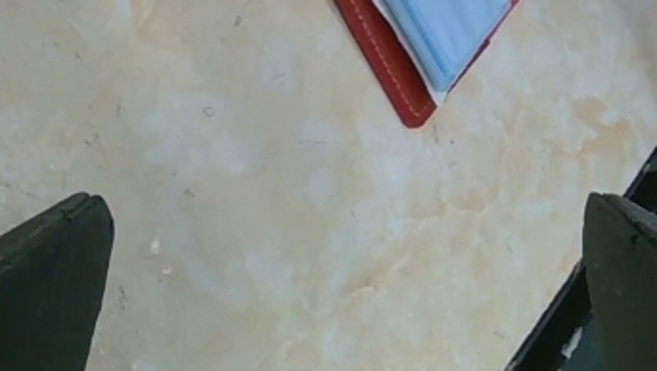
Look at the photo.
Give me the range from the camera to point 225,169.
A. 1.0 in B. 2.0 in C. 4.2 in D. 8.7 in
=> D. 8.7 in
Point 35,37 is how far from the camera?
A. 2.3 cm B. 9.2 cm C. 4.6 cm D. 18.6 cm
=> D. 18.6 cm
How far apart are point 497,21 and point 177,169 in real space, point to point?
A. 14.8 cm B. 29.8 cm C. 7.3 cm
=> A. 14.8 cm
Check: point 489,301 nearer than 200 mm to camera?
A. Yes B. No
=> B. No
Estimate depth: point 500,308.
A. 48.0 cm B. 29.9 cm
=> B. 29.9 cm
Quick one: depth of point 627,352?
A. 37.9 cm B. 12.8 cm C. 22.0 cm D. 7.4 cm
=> B. 12.8 cm
